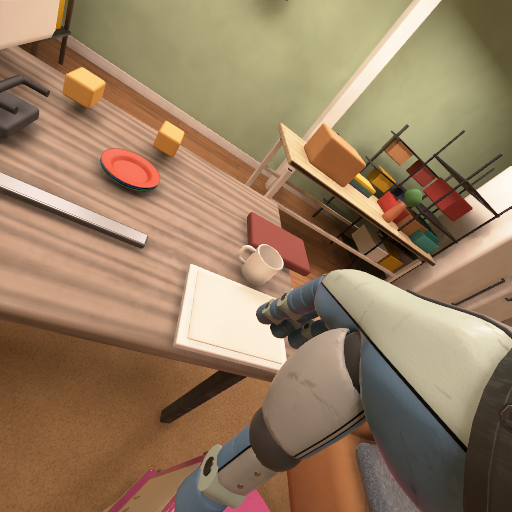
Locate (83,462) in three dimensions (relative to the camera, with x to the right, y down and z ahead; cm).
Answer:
(-57.4, 68.7, 88.2)

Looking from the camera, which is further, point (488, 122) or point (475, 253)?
point (488, 122)

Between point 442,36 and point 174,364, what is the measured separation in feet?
12.04

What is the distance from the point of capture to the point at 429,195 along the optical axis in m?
2.74

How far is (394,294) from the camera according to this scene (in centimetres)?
7.9

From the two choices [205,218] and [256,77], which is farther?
[256,77]

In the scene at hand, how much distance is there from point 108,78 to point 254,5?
1.53m

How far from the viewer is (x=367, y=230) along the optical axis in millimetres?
3039

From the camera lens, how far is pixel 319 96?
2.88 meters

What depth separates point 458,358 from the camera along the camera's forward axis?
5.0cm

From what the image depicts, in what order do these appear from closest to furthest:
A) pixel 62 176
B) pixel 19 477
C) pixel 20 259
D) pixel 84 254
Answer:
pixel 20 259 → pixel 84 254 → pixel 62 176 → pixel 19 477

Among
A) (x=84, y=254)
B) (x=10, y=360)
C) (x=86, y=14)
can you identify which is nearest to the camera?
(x=84, y=254)

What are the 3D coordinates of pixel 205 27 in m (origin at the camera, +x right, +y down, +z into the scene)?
(-0.466, -2.109, 2.444)

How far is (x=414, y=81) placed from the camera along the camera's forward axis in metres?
2.82

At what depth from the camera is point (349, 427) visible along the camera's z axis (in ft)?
0.23

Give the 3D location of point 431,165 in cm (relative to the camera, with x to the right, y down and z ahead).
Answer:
(232.9, -120.1, 351.4)

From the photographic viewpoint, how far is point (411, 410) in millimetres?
49

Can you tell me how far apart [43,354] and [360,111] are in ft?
11.38

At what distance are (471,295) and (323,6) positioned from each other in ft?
11.19

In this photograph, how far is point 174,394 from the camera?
46.39 inches

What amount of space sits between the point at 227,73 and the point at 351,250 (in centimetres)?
220.7

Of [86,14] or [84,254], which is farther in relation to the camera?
[86,14]

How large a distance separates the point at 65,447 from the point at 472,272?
3.55 m
